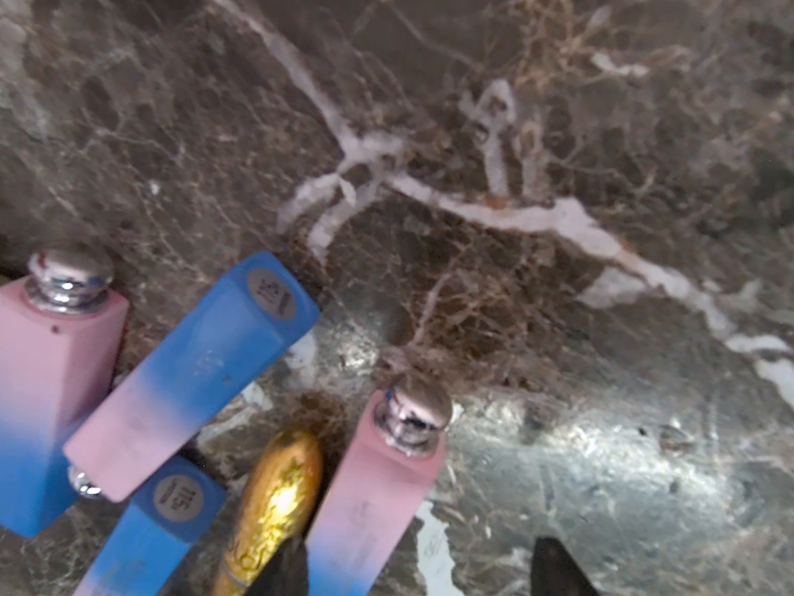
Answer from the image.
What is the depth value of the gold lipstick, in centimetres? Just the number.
11.0
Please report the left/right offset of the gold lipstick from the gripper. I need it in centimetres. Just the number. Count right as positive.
-3.3
